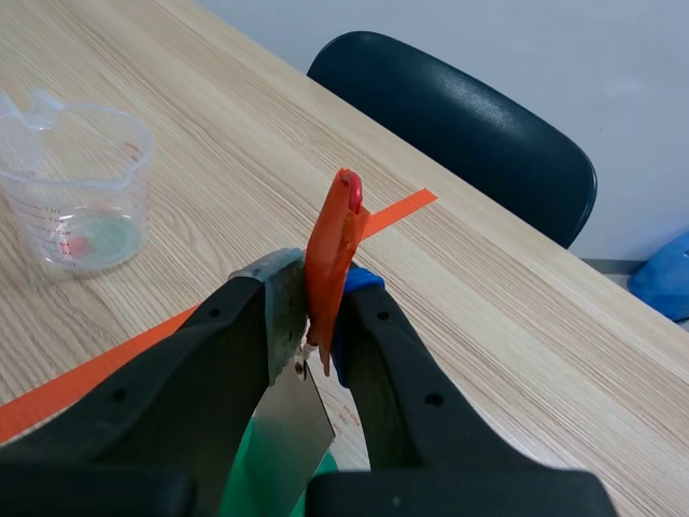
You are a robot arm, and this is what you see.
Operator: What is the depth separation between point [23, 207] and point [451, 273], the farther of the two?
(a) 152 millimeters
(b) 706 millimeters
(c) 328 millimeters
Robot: a
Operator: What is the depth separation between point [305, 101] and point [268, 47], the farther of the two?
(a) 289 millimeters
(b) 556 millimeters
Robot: a
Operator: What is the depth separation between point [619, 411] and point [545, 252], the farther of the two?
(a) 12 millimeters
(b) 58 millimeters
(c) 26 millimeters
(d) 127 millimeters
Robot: d
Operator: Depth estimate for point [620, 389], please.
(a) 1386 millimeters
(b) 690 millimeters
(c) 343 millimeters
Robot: c
